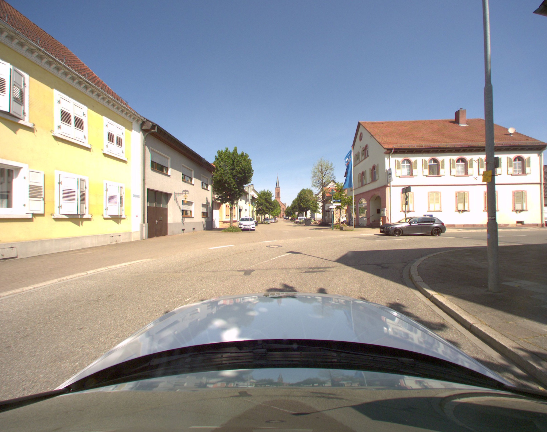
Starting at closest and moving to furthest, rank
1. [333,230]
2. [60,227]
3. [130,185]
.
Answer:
[60,227]
[130,185]
[333,230]

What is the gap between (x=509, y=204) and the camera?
21315 mm

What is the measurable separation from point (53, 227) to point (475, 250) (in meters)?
16.0

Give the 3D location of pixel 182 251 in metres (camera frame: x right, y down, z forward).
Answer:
(-3.96, 1.54, 8.58)

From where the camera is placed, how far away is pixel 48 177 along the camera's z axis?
25.0 ft

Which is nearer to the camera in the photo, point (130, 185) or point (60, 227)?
point (60, 227)

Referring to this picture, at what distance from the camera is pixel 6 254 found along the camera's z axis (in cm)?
640

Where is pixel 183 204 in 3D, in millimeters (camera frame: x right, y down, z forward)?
(-8116, -890, 17781)

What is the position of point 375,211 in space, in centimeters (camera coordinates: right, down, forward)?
(1252, -40, 2602)

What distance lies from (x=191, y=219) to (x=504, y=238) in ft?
73.8

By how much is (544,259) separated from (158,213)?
18.3m

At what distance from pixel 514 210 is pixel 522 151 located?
19.8 ft

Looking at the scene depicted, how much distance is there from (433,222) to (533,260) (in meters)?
9.74

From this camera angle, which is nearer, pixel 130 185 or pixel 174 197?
pixel 130 185

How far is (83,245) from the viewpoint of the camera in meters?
8.81

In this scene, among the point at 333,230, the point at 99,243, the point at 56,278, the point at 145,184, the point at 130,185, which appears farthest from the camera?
the point at 333,230

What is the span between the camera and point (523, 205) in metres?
21.0

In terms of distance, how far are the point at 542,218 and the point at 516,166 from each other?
19.1 ft

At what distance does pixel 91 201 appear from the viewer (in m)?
9.32

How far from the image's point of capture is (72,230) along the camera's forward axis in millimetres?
8437

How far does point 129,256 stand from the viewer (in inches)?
297

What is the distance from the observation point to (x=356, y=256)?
7.42 metres

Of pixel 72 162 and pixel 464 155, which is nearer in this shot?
pixel 72 162
